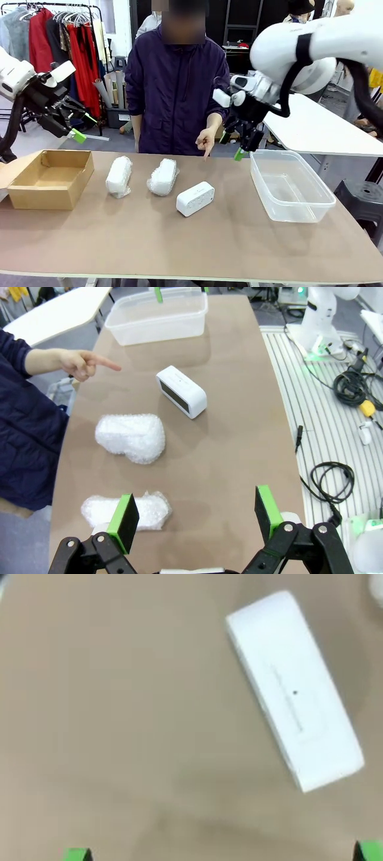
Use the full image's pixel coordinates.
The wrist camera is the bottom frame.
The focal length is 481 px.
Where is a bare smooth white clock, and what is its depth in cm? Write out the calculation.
Pixel: (294, 687)
Edge pixels: (256, 602), (336, 781)
Size in pixels = sqrt((336 - 256)^2 + (781 - 602)^2) = 196 px
Real size: about 13.3 cm
Depth = focal length * real size / size in pixels = 481 * 13.3 / 196 = 32.6 cm
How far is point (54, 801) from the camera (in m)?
0.39
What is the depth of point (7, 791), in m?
0.39
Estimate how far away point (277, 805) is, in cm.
38.7
